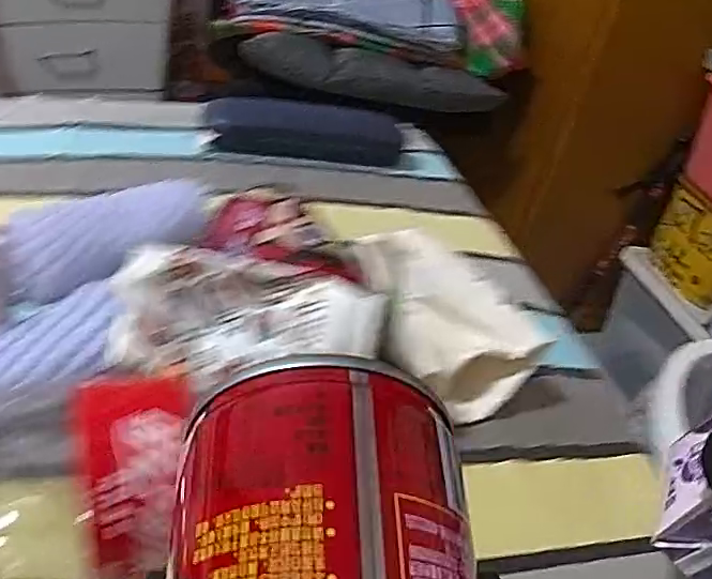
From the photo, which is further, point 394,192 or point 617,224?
point 617,224

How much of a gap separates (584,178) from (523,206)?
0.393ft

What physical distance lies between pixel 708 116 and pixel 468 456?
39.03 inches

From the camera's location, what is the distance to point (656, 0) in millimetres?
892

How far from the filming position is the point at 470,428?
26.6cm

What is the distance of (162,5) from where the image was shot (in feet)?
3.459

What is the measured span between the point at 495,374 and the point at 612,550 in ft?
0.291

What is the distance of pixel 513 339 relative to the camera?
27.3 cm

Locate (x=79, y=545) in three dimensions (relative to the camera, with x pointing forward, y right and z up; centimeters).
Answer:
(18.0, -8.6, -7.7)

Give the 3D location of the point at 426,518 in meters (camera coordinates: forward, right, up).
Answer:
(0.090, 0.010, -0.033)

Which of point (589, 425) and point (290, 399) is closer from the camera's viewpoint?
point (290, 399)

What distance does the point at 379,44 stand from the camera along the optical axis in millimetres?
964

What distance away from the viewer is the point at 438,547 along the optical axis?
0.286 feet

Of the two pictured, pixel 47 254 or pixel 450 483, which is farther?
pixel 47 254

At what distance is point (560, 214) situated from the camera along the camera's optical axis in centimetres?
111.9

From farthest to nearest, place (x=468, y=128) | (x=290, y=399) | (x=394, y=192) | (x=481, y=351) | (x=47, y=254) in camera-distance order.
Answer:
1. (x=468, y=128)
2. (x=394, y=192)
3. (x=481, y=351)
4. (x=47, y=254)
5. (x=290, y=399)

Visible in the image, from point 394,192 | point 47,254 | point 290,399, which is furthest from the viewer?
point 394,192

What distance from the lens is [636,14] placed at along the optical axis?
0.904 m

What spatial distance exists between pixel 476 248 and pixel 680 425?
16.3cm

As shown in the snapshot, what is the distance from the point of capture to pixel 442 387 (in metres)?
0.272

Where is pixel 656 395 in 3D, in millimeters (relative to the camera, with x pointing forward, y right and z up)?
(312, 156, -49)

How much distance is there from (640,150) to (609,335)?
362 mm

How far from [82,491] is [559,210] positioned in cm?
107.0
